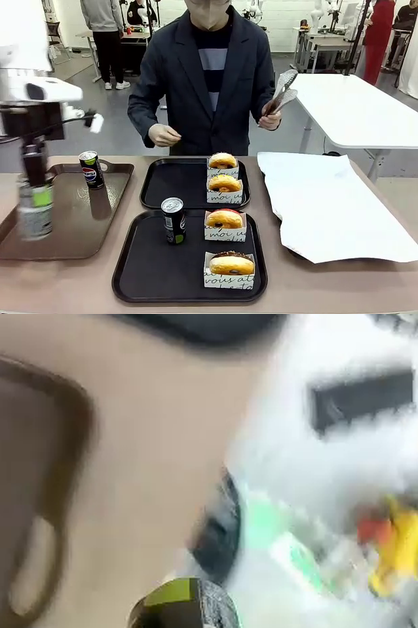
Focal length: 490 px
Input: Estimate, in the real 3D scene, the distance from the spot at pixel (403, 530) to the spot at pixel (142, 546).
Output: 39cm
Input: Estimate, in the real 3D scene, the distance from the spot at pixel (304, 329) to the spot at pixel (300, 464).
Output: 16cm
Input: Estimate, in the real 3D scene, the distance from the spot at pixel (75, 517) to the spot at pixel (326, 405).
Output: 34cm
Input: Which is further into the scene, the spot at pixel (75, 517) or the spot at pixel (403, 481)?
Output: The spot at pixel (403, 481), it's more distant.
